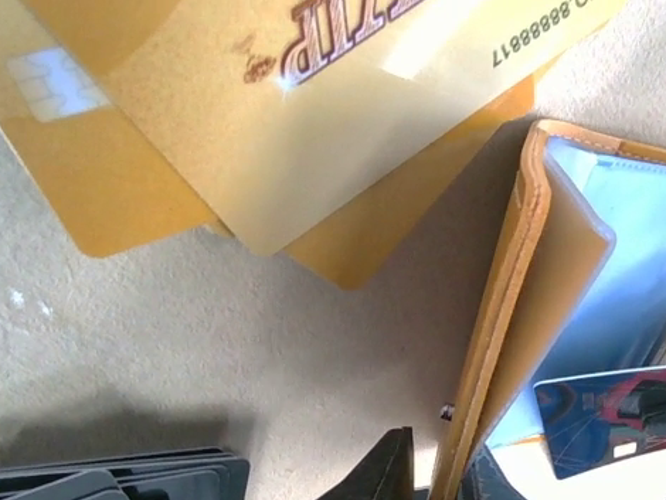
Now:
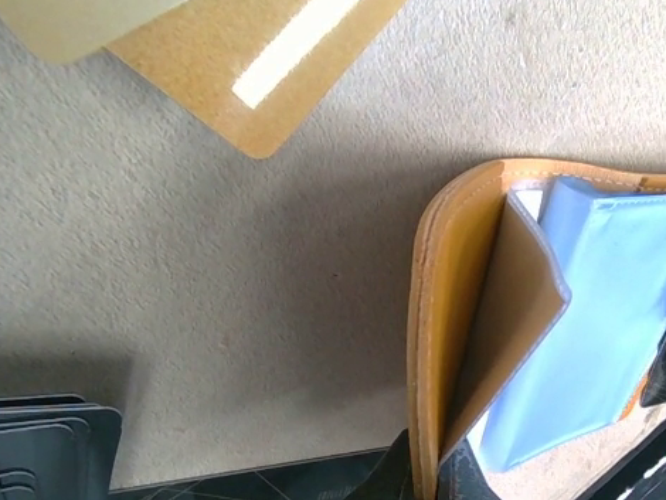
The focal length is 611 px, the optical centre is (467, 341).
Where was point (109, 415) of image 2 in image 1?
[242, 463]
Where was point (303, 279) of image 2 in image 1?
[378, 353]
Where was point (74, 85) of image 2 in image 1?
[219, 242]
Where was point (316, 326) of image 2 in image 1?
[390, 387]
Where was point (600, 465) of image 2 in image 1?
[658, 494]
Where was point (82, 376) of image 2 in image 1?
[222, 433]
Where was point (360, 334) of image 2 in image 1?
[425, 392]
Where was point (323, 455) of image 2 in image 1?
hidden
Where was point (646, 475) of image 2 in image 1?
out of view
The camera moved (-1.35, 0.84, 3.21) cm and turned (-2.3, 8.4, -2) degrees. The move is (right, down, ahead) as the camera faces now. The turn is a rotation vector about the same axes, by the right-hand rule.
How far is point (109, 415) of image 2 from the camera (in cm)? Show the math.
In image 1: (242, 463)
Lens distortion: small
With the camera's turn undone = (242, 463) rotated by (2.3, -8.4, 2) degrees = (132, 435)
Shift in x = 132 − 109 = 23 px
Pixels from centre = 132 − 467 = -335 px
Depth = (focal length × move right − pixels from centre × move ahead) ÷ shift = (611 × (-1.35) − (-335) × 3.21) ÷ 23 = (-824.85 − (-1075.35)) ÷ 23 = 250.5 ÷ 23 = 10.9 cm
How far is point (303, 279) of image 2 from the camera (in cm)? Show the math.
In image 1: (378, 353)
Lens distortion: small
With the camera's turn undone = (378, 353) rotated by (2.3, -8.4, 2) degrees = (284, 324)
Shift in y = 324 − 279 = 45 px
Pixels from centre = 324 − 341 = -17 px
Depth = (focal length × move down − pixels from centre × move ahead) ÷ shift = (611 × 0.84 − (-17) × 3.21) ÷ 45 = (513.24 − (-54.57)) ÷ 45 = 567.81 ÷ 45 = 12.6 cm
